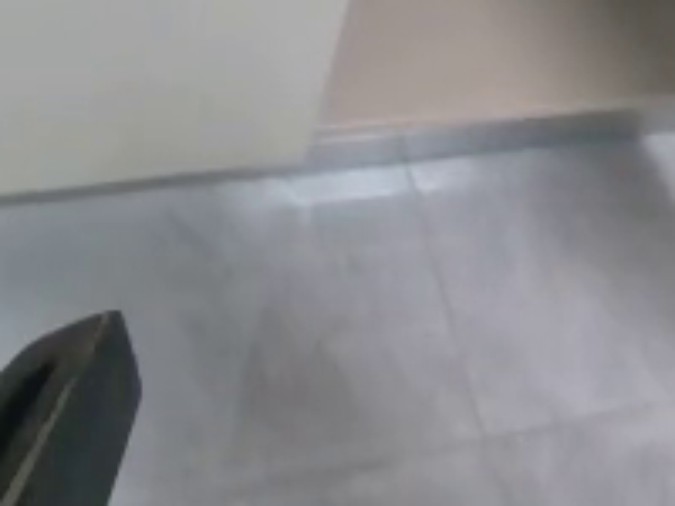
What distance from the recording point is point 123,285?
2.968ft

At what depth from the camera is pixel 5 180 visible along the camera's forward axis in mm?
781

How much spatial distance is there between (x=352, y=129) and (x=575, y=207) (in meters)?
0.277

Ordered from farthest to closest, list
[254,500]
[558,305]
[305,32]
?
1. [558,305]
2. [254,500]
3. [305,32]

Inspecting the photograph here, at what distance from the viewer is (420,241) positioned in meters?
0.977

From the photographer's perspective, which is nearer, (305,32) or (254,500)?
(305,32)

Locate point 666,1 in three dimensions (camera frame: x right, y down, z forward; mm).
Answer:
(288, -219, 975)

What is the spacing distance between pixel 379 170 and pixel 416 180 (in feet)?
0.113

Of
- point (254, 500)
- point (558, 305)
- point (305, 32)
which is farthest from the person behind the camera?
point (558, 305)

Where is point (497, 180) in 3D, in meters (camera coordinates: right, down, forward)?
(0.146, -0.065, 1.018)

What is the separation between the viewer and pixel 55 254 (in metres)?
0.902

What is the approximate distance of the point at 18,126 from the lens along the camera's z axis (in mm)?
727

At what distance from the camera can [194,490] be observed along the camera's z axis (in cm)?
84.9

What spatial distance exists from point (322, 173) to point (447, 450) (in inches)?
10.44

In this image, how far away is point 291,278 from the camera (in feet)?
3.080

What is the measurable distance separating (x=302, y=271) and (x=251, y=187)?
3.35 inches

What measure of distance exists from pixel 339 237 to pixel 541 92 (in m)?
0.210

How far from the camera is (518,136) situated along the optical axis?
1.001 metres

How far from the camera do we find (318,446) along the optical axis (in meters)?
0.882

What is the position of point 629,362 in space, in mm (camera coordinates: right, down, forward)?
(260, 98, 967)

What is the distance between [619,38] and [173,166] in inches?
15.56
